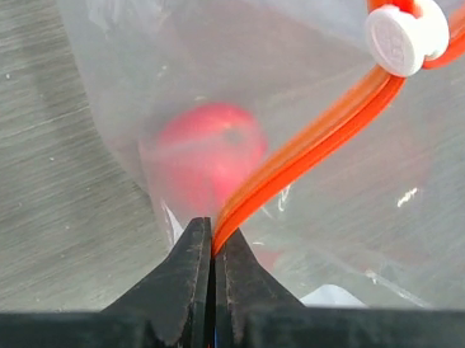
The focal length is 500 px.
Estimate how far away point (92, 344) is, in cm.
3.3
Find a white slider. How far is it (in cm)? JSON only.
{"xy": [402, 38], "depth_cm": 9.8}
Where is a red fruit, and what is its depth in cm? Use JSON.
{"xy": [210, 146], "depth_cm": 40.9}
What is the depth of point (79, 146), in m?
0.387
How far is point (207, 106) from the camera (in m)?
0.420
